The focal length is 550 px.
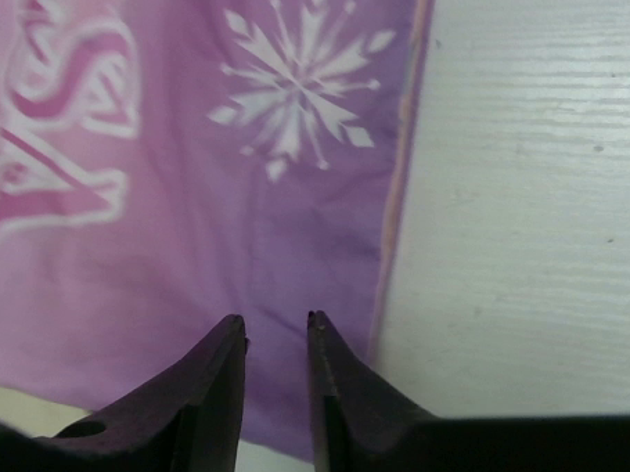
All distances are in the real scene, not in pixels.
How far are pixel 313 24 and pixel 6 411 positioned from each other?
237 millimetres

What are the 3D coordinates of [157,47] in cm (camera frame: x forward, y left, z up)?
(22.5, 6.5, 7.8)

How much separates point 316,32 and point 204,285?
101 mm

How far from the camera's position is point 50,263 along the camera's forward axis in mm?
241

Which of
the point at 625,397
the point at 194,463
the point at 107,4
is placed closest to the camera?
the point at 194,463

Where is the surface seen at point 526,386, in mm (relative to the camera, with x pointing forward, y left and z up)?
(165, -63, -45)

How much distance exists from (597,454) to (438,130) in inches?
6.12

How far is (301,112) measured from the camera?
19.7 centimetres

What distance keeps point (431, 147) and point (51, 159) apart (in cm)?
17.2

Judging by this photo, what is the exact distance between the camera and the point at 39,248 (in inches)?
9.66

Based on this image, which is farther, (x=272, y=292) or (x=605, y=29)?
(x=272, y=292)

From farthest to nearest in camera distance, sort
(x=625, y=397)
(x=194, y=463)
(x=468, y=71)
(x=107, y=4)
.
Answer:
(x=107, y=4)
(x=468, y=71)
(x=625, y=397)
(x=194, y=463)

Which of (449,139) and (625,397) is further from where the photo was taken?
(449,139)

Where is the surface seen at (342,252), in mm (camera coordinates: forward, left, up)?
(187, -9, -6)

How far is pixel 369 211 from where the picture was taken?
18.6 centimetres

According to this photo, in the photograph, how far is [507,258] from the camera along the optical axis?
6.61 inches

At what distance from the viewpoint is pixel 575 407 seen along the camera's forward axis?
0.520ft

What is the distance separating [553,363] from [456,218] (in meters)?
0.052

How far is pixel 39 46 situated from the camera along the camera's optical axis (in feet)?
0.821

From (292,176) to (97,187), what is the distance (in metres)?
0.096

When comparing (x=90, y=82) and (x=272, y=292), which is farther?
(x=90, y=82)

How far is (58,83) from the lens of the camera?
0.246 m

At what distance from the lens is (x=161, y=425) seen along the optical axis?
74mm
